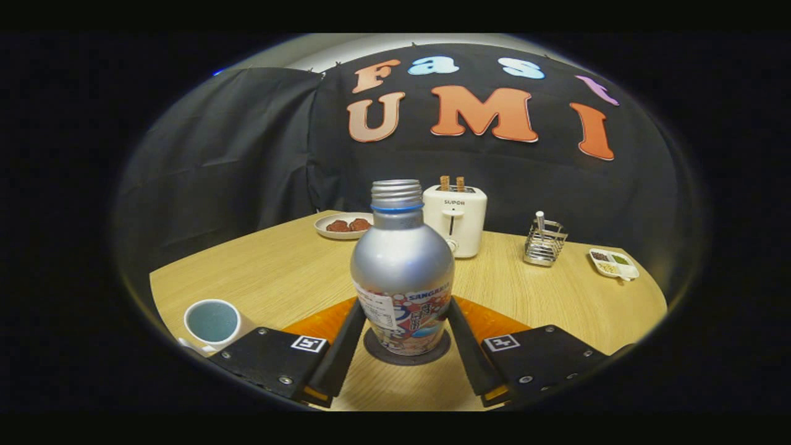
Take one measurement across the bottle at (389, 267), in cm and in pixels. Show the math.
True size: about 5.9 cm
Endpoints: (351, 267), (454, 267)
Size in the image = 454 - 351 = 103 px
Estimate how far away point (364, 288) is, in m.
0.108
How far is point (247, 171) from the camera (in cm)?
60.8
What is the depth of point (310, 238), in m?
0.527
